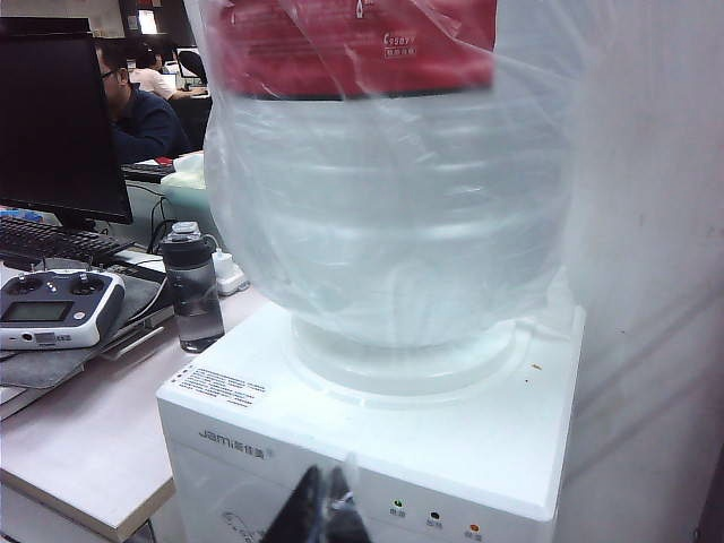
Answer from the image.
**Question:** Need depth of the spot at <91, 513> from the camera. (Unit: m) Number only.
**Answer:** 0.546

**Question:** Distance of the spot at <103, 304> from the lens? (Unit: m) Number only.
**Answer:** 0.745

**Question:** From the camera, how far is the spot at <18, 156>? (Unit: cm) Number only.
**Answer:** 102.4

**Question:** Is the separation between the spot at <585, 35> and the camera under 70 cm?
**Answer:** yes

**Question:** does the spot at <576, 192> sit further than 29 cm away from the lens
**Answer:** yes

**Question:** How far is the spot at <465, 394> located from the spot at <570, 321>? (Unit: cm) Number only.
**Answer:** 13.7

